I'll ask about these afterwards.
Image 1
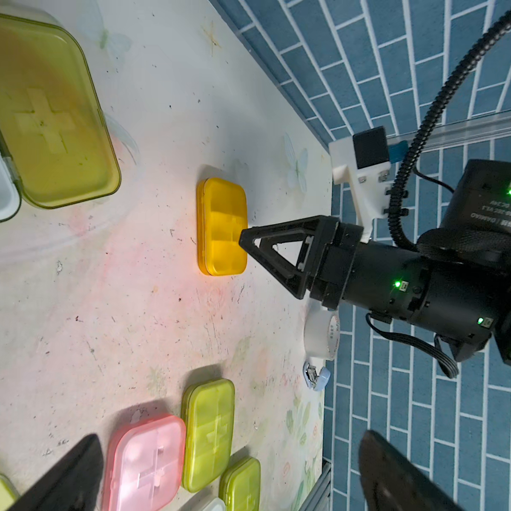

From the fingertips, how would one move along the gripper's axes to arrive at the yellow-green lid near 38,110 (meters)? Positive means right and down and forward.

(-0.123, -0.093, +0.146)

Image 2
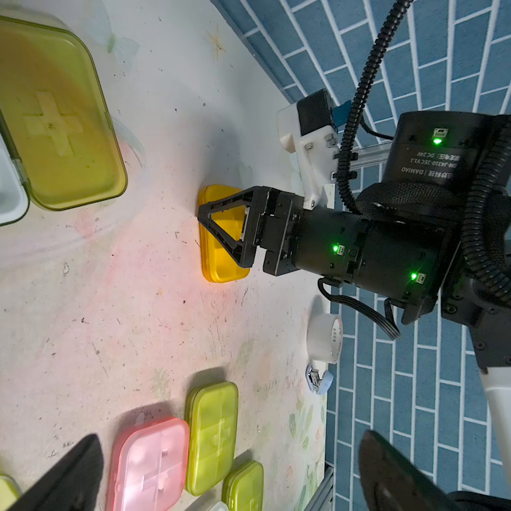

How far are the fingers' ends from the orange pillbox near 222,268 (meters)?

0.222

